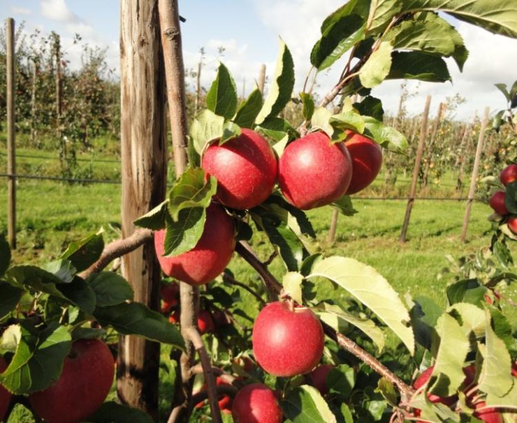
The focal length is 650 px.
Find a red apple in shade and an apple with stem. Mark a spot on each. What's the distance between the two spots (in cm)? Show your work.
Red apple in shade: pixel (242, 170), depth ≈ 56.8 cm
Apple with stem: pixel (202, 251), depth ≈ 60.8 cm
Difference across the image ≈ 8.4 cm
Depth difference = 60.8 - 56.8 = 4.0 cm
Distance = √(difference across the image² + depth difference²) = √(8.4² + 4.0²) = 9.3 cm
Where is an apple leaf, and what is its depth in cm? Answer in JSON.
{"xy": [368, 293], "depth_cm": 58.3}
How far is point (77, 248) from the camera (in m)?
0.61
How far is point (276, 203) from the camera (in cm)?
64.9
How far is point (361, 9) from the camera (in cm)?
61.5
